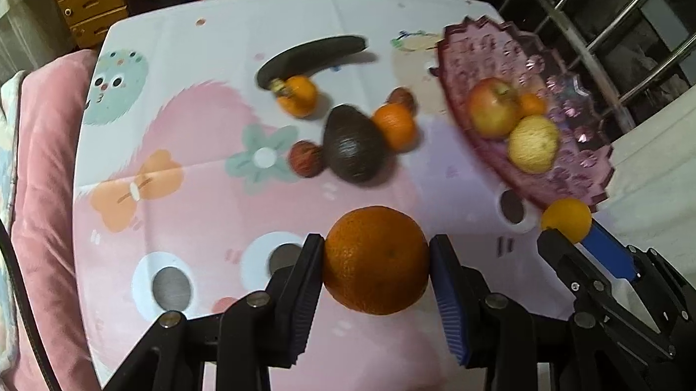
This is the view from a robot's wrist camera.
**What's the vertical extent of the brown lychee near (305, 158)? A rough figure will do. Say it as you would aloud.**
Three centimetres.

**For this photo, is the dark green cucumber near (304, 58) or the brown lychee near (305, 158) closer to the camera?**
The brown lychee.

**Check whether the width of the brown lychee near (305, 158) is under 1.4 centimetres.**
No.

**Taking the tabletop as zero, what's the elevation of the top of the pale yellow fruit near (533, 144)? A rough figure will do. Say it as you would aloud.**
Seven centimetres.

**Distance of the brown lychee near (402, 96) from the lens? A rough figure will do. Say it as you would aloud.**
Thirty-one centimetres.

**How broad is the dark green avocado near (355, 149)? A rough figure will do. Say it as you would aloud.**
Six centimetres.

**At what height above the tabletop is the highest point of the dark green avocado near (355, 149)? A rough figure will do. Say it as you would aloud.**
Five centimetres.

